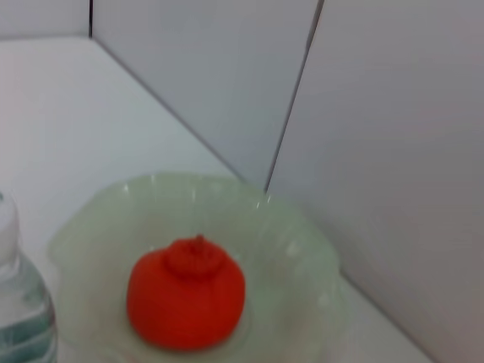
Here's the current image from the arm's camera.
Prompt: Suppose the bottle at (11, 317) is pushed on its left side, camera view. Does it slide toward the orange at (185, 293)?
Response: yes

Prompt: Someone behind the camera has a finger on the bottle at (11, 317). Should I tell them to slide it left or right to reach the orange at (185, 293)?
Response: right

Prompt: In a depth map where nearer surfaces are rendered brighter, which of the bottle at (11, 317) or the orange at (185, 293) would appear darker?
Response: the orange

